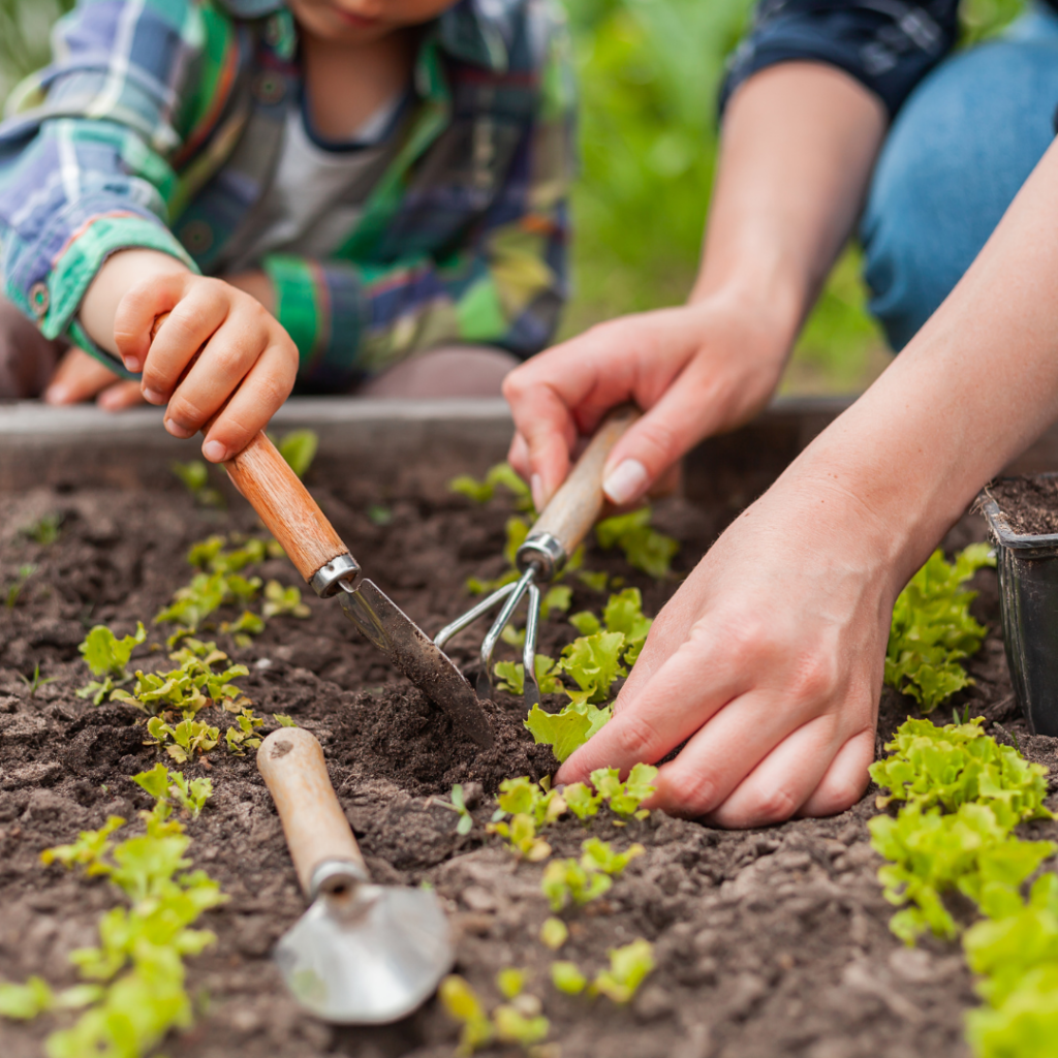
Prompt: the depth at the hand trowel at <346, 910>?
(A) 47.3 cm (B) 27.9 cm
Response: A

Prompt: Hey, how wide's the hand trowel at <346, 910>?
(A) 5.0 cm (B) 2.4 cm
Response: A

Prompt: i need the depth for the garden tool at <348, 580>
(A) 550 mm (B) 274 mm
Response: A

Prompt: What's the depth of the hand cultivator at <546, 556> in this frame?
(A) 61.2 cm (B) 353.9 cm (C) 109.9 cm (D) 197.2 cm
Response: A

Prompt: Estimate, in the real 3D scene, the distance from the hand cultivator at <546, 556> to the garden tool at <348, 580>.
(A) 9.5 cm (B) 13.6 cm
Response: A

